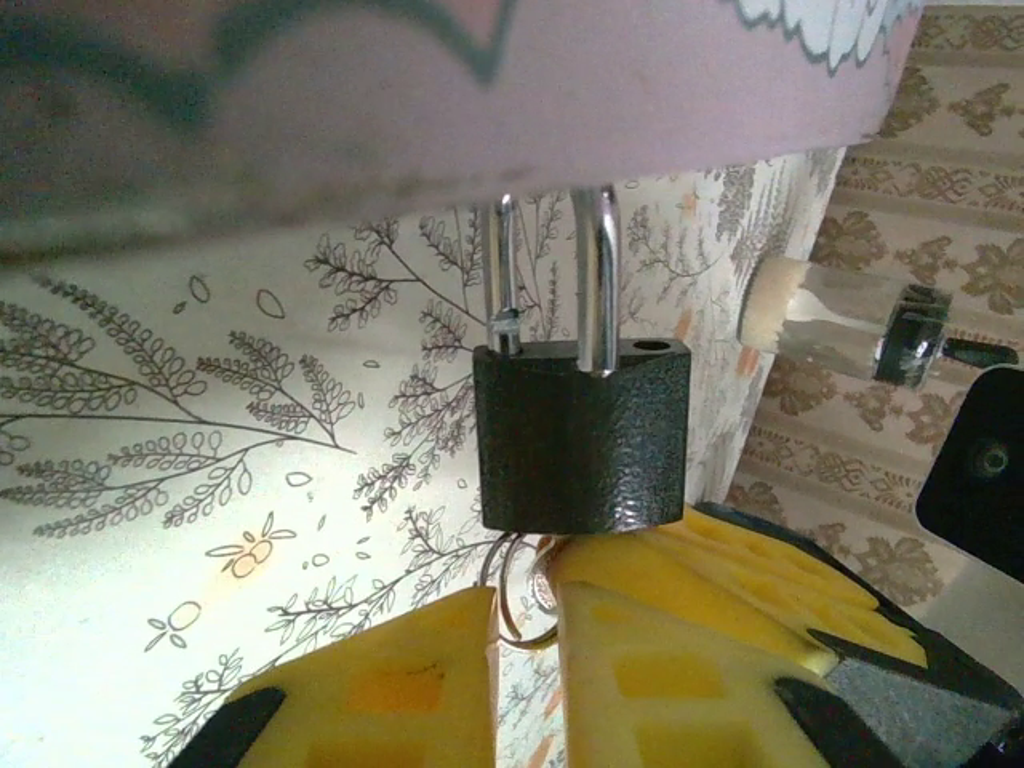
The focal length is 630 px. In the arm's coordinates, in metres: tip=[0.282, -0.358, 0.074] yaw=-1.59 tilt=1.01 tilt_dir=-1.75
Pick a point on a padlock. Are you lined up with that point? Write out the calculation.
Padlock: pixel (581, 423)
Spot straight below the gripper: (278, 480)
Offset right in the image ≈ 0.014 m
Offset up in the image ≈ 0.026 m
Image right, in the arm's axes = (cos(yaw), sin(yaw)) = (cos(-1.59), sin(-1.59)) = (-0.019, -1.000)
Image up, in the arm's axes = (-sin(yaw), cos(yaw)) = (1.000, -0.019)
Move = offset right × image right + offset up × image up = 0.014 × (-0.019, -1.000) + 0.026 × (1.000, -0.019) = (0.026, -0.014) m
Goal = tip + move = (0.282, -0.358) + (0.026, -0.014) = (0.308, -0.372) m
Length of the move = √(0.026² + (-0.014)²) = 0.030 m
Lined up (within 0.02 m)? 0.030 ≥ 0.02, so no
